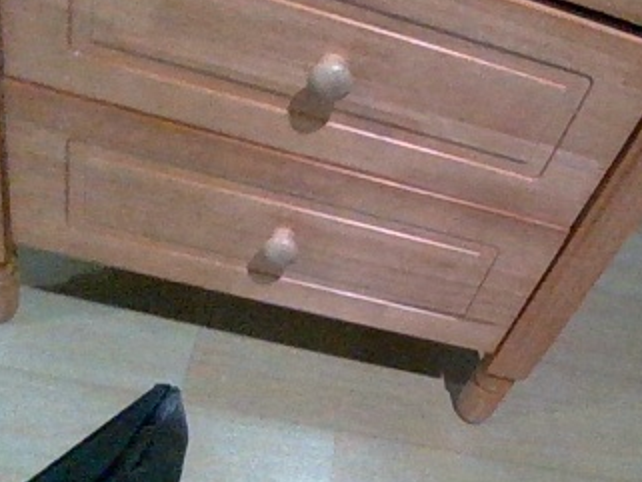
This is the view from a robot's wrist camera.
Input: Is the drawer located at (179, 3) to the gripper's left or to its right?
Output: Left
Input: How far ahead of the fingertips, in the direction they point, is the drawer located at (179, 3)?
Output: 35.6 cm
